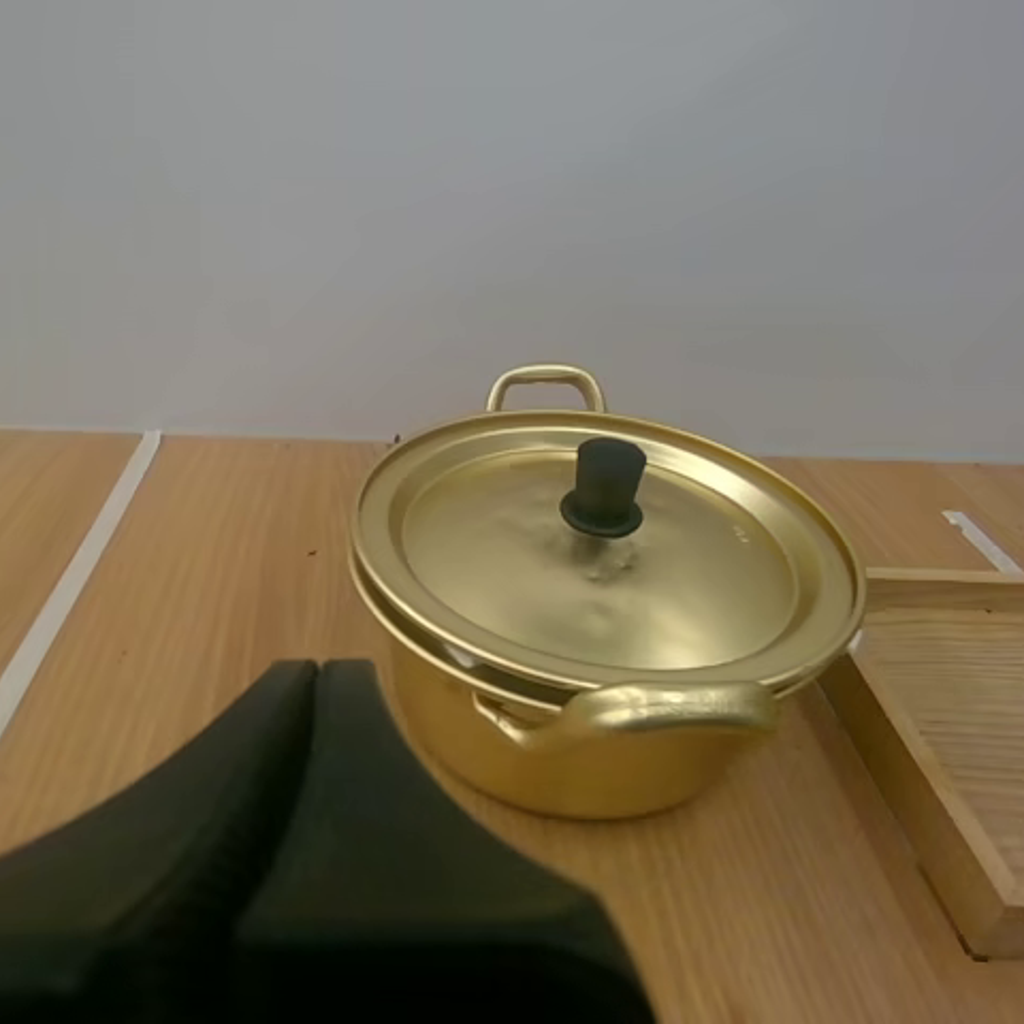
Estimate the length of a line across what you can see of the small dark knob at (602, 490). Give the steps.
Actual size ≈ 3.2 cm
Edge pixels: (601, 536), (605, 438)
Apparent size = √((605 − 601)² + (536 − 438)²) = 98 px
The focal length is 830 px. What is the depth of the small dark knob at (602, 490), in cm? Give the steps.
Distance = focal length × actual size ÷ apparent size = 830 × 3.2 ÷ 98 = 27.1 cm
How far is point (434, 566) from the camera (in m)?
0.268
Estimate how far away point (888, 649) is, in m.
0.335
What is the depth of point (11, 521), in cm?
40.6
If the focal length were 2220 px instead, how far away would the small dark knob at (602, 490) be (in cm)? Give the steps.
Distance = focal length × actual size ÷ apparent size = 2220 × 3.2 ÷ 98 = 72.5 cm
